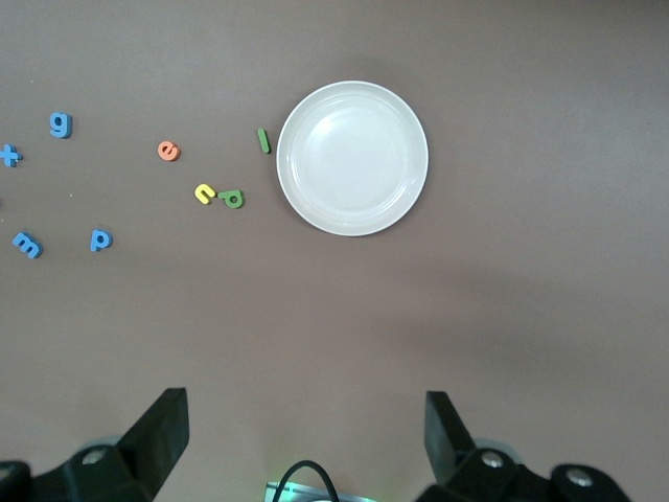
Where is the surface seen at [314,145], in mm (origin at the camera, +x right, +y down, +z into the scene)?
(-31, -144, 545)

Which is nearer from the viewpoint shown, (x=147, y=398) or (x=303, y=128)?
(x=303, y=128)

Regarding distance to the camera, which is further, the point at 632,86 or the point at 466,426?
the point at 466,426

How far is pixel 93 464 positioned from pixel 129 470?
0.40 inches

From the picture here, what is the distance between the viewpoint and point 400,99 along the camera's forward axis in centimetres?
50.5

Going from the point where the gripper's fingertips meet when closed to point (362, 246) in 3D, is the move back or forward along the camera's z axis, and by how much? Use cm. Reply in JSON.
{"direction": "forward", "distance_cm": 41.3}

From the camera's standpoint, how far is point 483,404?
0.626m

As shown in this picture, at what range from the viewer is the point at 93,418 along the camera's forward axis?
0.661 m

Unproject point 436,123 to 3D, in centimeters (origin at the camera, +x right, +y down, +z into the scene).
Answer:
(13.2, -17.0, 53.5)

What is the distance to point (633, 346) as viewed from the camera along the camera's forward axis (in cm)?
59.5

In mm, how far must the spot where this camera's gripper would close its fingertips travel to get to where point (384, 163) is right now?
429

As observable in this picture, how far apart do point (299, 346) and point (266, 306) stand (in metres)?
0.080

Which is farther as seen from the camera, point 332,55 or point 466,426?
point 466,426

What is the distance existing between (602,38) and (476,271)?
33.4cm

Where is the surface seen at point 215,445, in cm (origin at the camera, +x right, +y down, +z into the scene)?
(-20.0, 31.7, 66.2)

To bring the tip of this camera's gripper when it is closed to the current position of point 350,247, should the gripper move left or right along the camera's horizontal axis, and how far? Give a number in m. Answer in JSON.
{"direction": "right", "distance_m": 0.030}

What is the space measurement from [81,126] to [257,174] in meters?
0.252

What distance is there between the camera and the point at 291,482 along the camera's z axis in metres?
0.665

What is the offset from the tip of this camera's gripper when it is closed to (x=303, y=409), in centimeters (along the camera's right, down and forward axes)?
(-4.2, 18.9, 47.6)

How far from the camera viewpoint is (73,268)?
0.601 m

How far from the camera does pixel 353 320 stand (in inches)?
23.71

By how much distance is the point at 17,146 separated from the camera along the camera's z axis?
0.562m

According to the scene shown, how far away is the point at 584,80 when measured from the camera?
0.515m

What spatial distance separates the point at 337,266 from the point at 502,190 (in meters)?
0.251

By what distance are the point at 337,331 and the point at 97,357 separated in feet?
1.254
